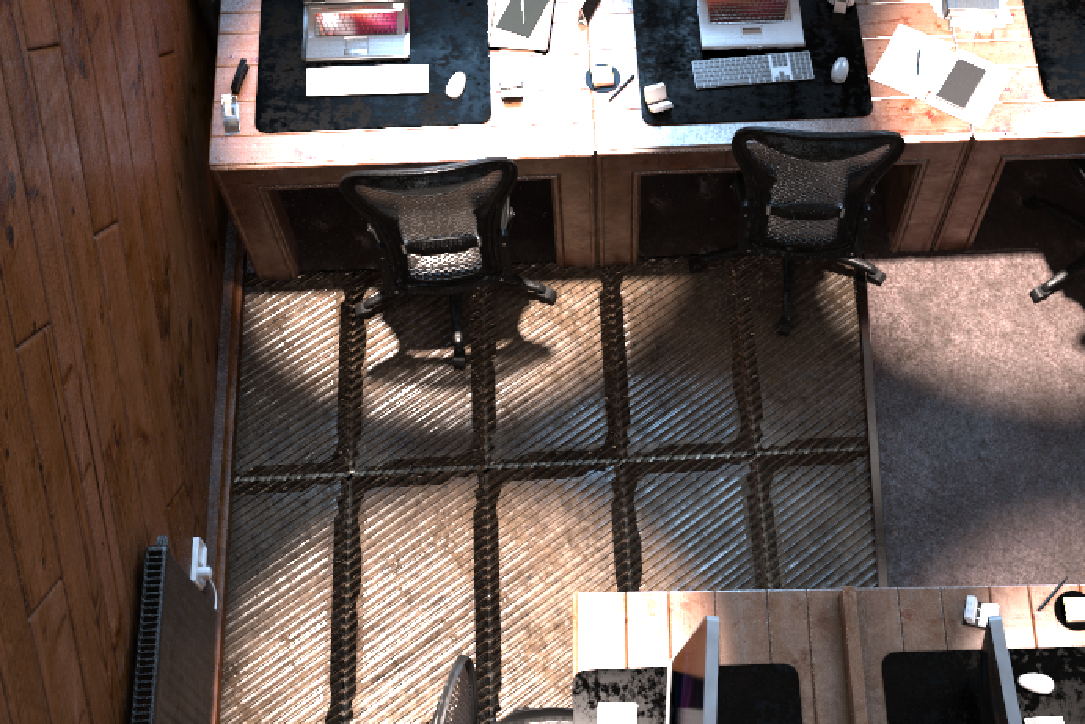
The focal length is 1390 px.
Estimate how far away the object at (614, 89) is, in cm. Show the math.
Edges: (586, 73), (628, 85)
Actual size ≈ 15.9 cm
Size in pixels = √((628 - 586)² + (85 - 73)²) = 44 px
Distance = focal length · actual size / size in pixels = 1390 · 15.9 / 44 = 502.3 cm
